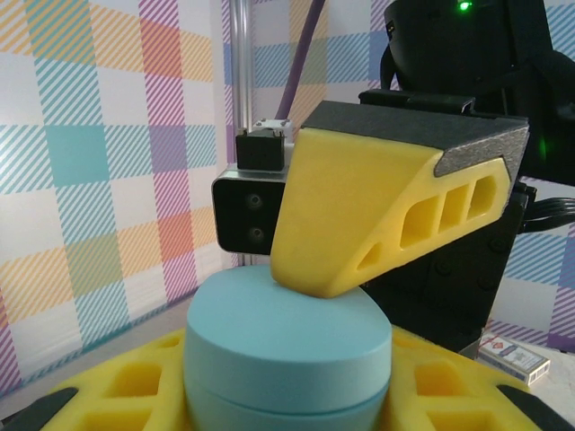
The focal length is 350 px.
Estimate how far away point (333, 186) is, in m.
0.075
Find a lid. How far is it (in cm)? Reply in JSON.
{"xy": [270, 347], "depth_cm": 5.6}
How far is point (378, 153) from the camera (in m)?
0.073
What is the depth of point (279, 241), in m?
0.078
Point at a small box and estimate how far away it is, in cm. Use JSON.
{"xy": [499, 352], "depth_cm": 50.7}
